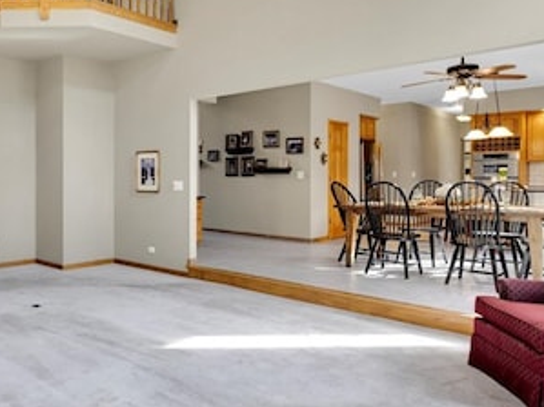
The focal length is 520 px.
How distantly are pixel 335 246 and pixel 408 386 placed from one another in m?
5.73

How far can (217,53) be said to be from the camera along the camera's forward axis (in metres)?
6.07

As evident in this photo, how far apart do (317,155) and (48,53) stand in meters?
4.81

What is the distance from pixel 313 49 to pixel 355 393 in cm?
341

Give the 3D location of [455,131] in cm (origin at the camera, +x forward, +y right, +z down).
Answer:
(1281, 399, -165)

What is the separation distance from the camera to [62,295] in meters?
5.09

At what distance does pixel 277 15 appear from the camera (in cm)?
557

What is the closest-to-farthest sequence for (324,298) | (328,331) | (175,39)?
1. (328,331)
2. (324,298)
3. (175,39)

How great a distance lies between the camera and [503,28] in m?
4.39

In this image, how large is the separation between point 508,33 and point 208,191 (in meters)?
7.12

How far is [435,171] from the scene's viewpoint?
1219 cm

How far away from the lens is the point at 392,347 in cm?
404

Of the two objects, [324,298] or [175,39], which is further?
[175,39]

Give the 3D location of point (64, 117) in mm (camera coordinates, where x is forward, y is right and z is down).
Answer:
(6460, -2745, -1141)

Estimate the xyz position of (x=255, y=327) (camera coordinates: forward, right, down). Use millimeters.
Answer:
(4341, -167, 1013)

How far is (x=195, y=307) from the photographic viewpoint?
4.88 m

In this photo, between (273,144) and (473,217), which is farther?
(273,144)

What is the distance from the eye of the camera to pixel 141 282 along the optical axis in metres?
5.90

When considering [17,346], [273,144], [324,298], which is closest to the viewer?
[17,346]

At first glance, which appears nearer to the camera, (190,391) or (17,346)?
(190,391)

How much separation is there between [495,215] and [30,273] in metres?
5.23

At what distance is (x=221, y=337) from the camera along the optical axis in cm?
404

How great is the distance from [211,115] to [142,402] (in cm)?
829
